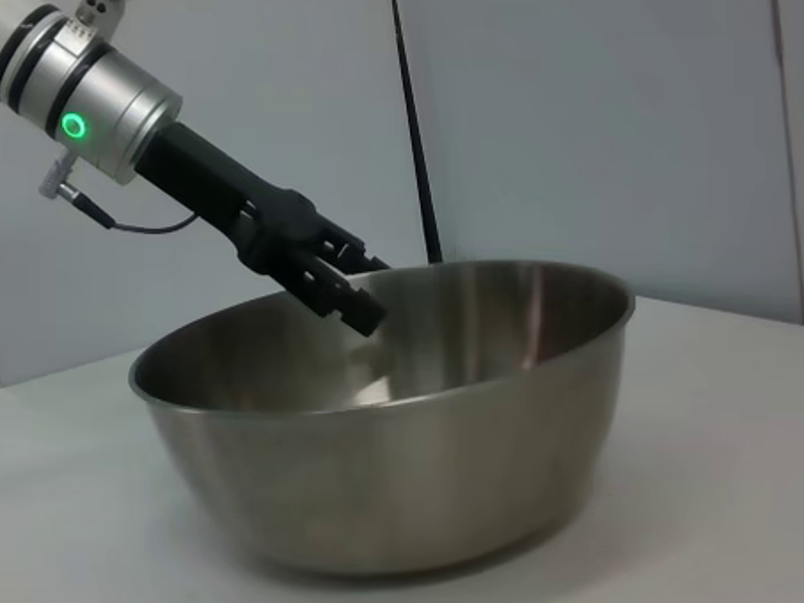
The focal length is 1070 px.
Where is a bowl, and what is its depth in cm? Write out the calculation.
Location: (421, 446)
Opposite edges: (167, 446), (614, 398)
Size in pixels = sqrt((614 - 167)**2 + (446 - 398)**2) = 450 px
True size ~ 18.1 cm
Depth = focal length * true size / size in pixels = 1070 * 18.1 / 450 = 43.0 cm
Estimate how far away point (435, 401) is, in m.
0.39
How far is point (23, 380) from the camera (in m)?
0.88
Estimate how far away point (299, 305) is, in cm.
60.1
